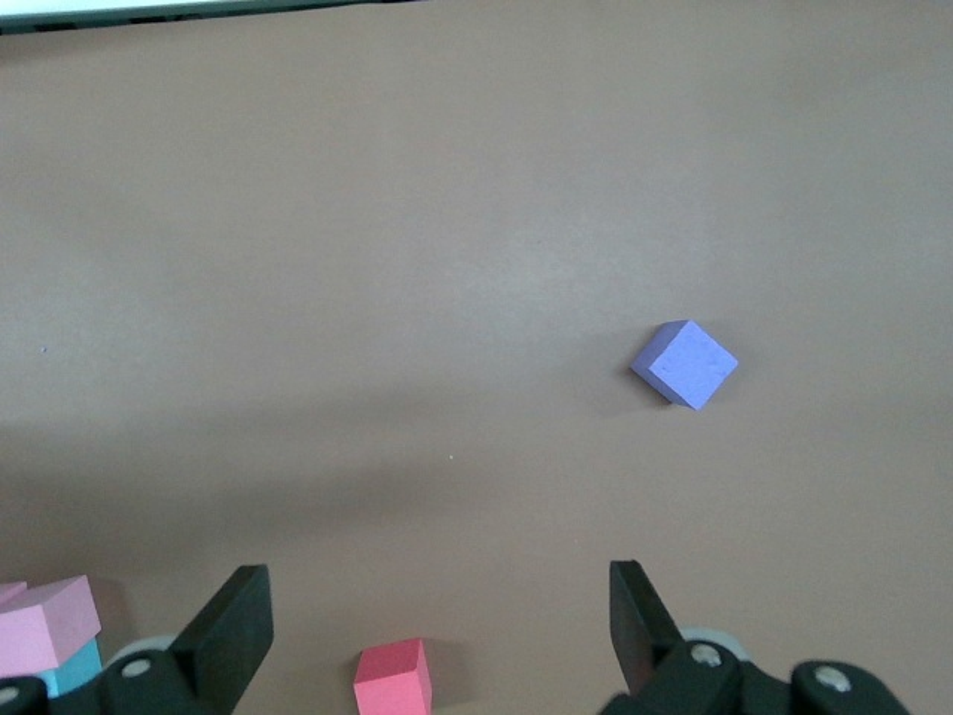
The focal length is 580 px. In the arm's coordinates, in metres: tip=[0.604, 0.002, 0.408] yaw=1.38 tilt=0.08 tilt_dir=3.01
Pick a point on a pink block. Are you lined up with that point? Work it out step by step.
Pink block: pixel (392, 684)
Where the gripper would land: (467, 404)
Gap right in the picture ≈ -0.070 m
Gap up in the picture ≈ -0.251 m
Picture right, in the arm's axes = (cos(yaw), sin(yaw)) = (cos(1.38), sin(1.38)) = (0.190, 0.982)
Picture up, in the arm's axes = (-sin(yaw), cos(yaw)) = (-0.982, 0.190)
Move = gap right × picture right + gap up × picture up = -0.070 × (0.190, 0.982) + (-0.251) × (-0.982, 0.190) = (0.233, -0.116) m
New position = tip + move = (0.604, 0.002) + (0.233, -0.116) = (0.837, -0.114) m
Length of the move = √(0.233² + (-0.116)²) = 0.260 m
Lined up (within 0.02 m)? 0.260 ≥ 0.02, so no
